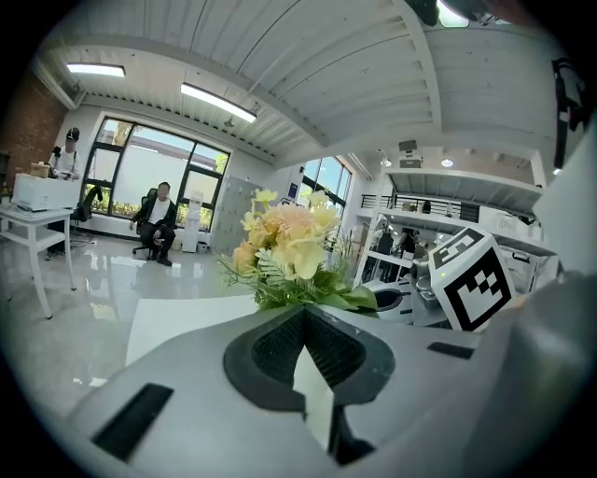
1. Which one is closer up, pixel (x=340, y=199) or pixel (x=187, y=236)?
Pixel (x=187, y=236)
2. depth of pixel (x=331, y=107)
Approx. 1.56 m
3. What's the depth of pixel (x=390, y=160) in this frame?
Approx. 5.08 m
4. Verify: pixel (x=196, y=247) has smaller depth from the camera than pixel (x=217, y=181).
Yes
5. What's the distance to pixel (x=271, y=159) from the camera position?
Approx. 3.60 m
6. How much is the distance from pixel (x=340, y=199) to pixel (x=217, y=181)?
Approx. 5.02 m
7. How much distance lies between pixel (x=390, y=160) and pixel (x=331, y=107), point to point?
Approx. 5.16 m
